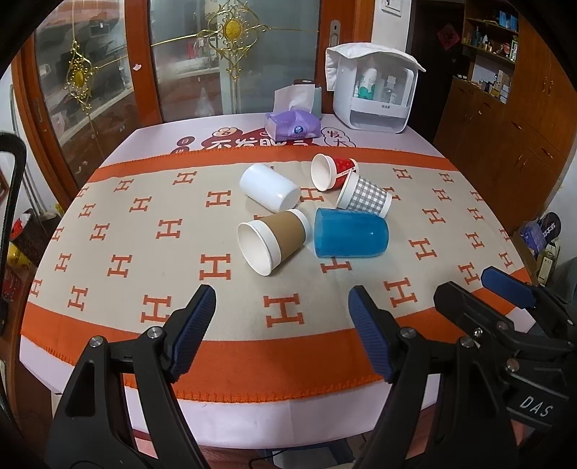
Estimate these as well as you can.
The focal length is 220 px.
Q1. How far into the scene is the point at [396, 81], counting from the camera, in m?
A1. I'd say 0.554 m.

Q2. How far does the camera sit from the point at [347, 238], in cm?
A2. Around 29.6 cm.

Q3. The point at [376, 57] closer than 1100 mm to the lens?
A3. Yes

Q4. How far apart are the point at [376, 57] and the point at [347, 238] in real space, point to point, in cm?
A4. 62.1 cm or so.

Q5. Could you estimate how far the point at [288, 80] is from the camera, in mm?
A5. Approximately 714 mm.

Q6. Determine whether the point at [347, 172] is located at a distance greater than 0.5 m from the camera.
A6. No

